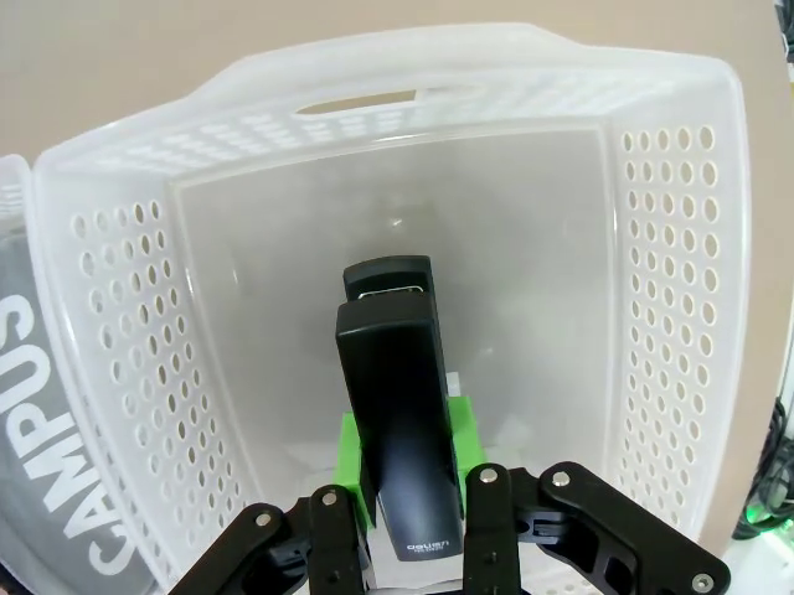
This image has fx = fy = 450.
Question: Where in 3D space is the grey pouch, relative to the camera? Use the camera axes x right, y up, z backward and give the answer in centimetres.
Answer: (-16.6, -7.7, -14.8)

Question: Using the camera axes x right, y up, z backward, what are the x, y, z coordinates of the stapler in centimetres?
Answer: (-0.1, -2.9, -12.2)

